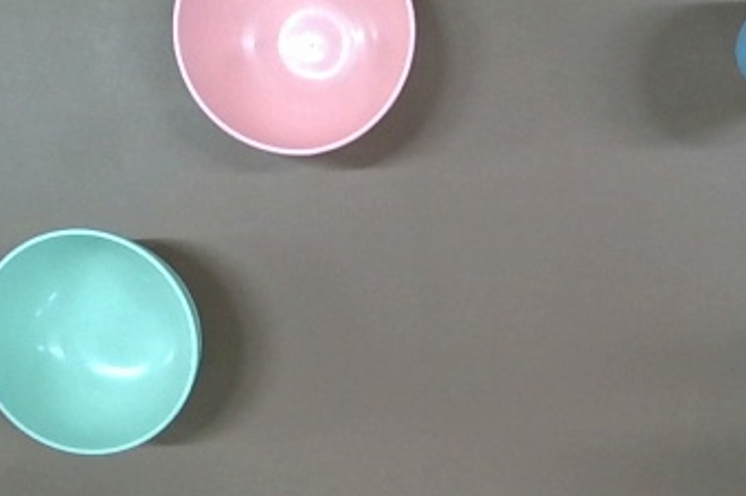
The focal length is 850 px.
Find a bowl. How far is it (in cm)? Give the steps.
Pixel: (292, 12)
Edges: (174, 29), (413, 29)
Size in pixels = 413 − 174 = 239 px
Actual size ≈ 13.5 cm
Depth = focal length × actual size ÷ size in pixels = 850 × 13.5 ÷ 239 = 48.0 cm
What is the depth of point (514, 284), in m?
0.54
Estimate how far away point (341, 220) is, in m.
0.54
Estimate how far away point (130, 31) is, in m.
0.53
